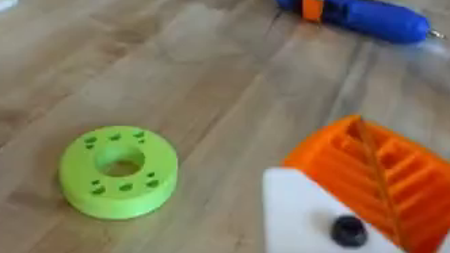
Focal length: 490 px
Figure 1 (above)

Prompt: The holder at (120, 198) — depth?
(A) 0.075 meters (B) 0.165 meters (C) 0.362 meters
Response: C

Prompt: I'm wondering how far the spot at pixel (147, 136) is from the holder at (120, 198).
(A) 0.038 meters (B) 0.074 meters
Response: B

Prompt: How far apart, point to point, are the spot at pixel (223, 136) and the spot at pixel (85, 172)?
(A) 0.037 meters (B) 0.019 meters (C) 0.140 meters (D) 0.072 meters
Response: C

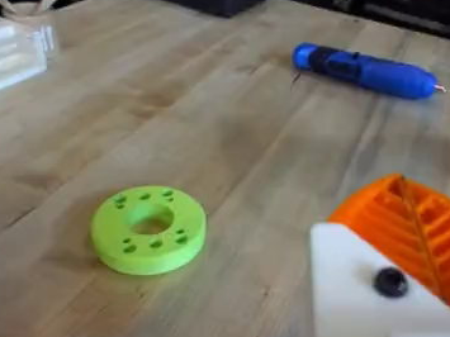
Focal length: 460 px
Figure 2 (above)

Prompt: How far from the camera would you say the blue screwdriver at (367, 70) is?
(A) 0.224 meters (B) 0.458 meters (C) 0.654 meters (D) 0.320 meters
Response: C

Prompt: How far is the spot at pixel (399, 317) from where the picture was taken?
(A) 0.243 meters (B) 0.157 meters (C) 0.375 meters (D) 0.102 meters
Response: D

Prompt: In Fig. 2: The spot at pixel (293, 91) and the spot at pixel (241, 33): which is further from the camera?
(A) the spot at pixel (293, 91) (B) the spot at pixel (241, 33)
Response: B

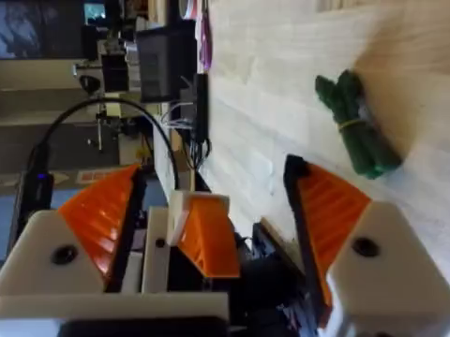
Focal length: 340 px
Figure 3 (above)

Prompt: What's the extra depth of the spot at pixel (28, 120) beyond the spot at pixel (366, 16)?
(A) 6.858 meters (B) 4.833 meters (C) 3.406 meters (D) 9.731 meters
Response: B

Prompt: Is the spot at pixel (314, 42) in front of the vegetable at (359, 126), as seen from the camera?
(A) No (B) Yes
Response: A

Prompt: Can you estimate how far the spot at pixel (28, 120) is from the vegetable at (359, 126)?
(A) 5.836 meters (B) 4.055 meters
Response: A

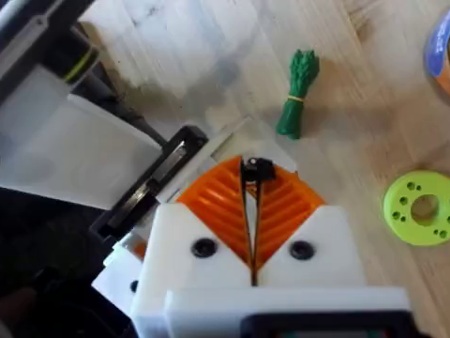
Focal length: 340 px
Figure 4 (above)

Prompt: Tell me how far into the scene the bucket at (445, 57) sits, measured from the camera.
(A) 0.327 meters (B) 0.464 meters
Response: A

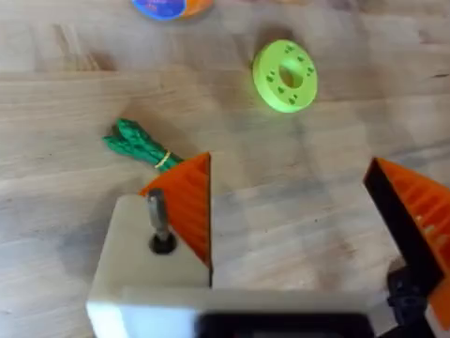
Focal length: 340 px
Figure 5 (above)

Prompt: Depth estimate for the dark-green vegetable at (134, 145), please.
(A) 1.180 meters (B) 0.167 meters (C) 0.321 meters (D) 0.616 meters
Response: C

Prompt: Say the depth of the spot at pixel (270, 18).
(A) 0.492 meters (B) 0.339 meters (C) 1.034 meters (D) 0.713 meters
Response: A

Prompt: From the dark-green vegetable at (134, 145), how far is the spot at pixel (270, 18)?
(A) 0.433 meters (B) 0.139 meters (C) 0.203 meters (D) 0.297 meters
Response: D

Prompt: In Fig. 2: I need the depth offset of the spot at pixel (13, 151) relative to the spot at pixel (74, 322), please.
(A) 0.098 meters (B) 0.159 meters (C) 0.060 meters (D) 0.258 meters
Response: B

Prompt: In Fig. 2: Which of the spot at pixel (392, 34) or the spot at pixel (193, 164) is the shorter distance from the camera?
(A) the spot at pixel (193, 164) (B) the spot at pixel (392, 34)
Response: A

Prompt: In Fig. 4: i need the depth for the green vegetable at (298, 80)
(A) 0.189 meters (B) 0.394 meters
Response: B

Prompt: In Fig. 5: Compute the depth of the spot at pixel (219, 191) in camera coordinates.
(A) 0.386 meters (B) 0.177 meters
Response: A

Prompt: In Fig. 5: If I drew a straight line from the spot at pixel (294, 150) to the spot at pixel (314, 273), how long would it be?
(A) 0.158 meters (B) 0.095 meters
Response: A

